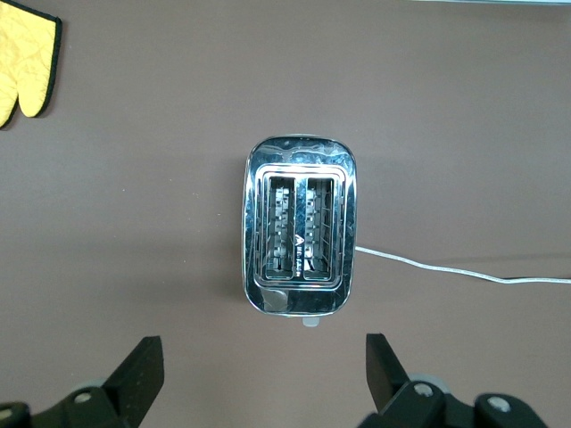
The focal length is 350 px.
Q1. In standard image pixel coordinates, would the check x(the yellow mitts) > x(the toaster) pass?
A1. No

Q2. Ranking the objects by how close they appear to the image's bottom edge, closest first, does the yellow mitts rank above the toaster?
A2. No

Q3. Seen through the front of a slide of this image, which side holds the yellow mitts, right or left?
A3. Left

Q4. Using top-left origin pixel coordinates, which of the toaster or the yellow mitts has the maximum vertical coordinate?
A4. The toaster

